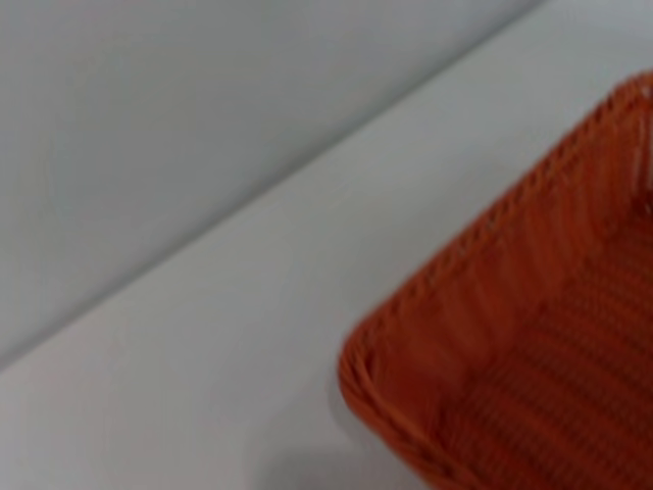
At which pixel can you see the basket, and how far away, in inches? column 510, row 357, 14.8 inches
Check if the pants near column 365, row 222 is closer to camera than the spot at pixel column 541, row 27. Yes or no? pants not visible
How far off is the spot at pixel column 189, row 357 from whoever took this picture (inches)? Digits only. 16.5
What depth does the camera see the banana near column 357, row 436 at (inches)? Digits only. no banana visible
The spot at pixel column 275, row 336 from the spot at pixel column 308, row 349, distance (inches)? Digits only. 1.0
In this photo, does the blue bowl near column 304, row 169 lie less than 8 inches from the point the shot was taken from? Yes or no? not in the image
